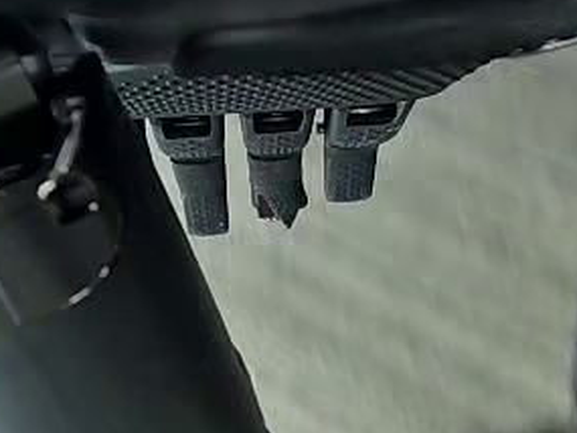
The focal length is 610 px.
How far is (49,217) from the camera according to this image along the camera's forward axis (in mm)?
60

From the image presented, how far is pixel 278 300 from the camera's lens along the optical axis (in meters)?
0.68

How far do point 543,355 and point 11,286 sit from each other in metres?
0.65

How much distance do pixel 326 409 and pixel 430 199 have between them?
0.25 metres

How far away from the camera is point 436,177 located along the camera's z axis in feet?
2.10

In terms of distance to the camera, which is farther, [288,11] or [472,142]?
[472,142]

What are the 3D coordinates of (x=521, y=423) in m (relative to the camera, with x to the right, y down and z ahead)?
(0.229, 0.210, 0.641)

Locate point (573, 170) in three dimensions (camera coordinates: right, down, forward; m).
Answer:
(0.258, -0.039, 0.618)

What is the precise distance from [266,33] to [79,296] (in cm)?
3.3

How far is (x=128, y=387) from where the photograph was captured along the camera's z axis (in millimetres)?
70

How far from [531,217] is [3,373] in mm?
620

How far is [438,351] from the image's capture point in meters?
0.65

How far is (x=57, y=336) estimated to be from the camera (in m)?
0.06

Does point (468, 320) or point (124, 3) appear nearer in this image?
point (124, 3)

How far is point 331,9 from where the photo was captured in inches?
2.25

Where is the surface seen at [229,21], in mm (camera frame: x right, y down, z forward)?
(-6, -18, 57)

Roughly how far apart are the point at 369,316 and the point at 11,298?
0.62 m

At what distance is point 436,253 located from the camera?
64.6 cm

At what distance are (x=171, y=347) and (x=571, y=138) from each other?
0.61 meters

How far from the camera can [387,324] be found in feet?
2.17
